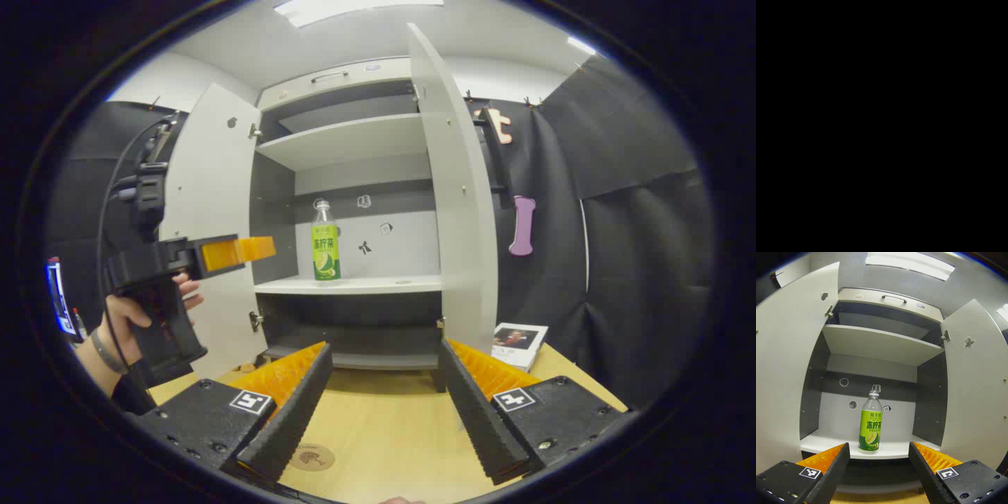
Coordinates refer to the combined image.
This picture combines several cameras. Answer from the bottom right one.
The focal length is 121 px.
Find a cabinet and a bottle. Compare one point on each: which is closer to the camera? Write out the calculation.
Cabinet: pixel (881, 343), depth: about 44.0 cm
Bottle: pixel (870, 421), depth: about 30.8 cm
Compare the depths: 30.8 < 44.0
Answer: bottle
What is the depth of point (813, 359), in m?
0.336
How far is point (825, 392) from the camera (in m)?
0.530
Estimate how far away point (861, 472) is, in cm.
40.6
